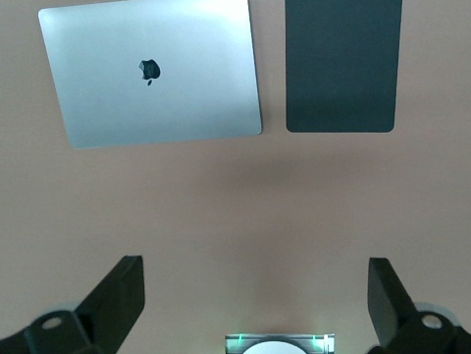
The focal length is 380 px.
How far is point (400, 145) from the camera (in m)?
0.58
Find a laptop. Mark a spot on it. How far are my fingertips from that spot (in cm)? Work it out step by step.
Where the fingertips would meet: pixel (256, 266), depth ≈ 16.4 cm
Laptop: pixel (158, 69), depth ≈ 55.4 cm
Ahead = object depth − fingertip depth = 55.4 − 16.4 = 39.0 cm
Right of the fingertips ≈ -16.8 cm
Down from the fingertips ≈ -13.9 cm
Total distance = √(ahead² + right² + down²) = √(39.0² + (-16.8)² + (-13.9)²) = 44.7 cm
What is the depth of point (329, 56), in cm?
55.2
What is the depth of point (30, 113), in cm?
58.9
